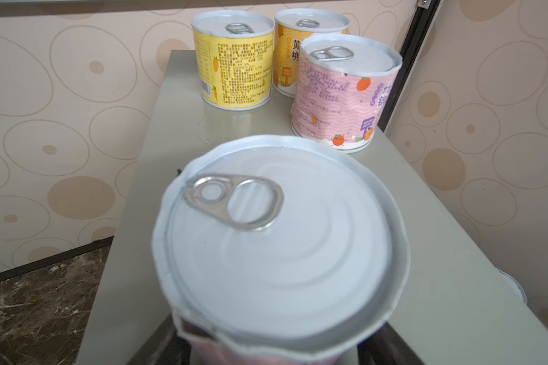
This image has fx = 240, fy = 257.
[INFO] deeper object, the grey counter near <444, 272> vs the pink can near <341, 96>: the pink can
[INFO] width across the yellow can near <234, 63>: 7cm
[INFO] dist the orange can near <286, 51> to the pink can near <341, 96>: 10cm
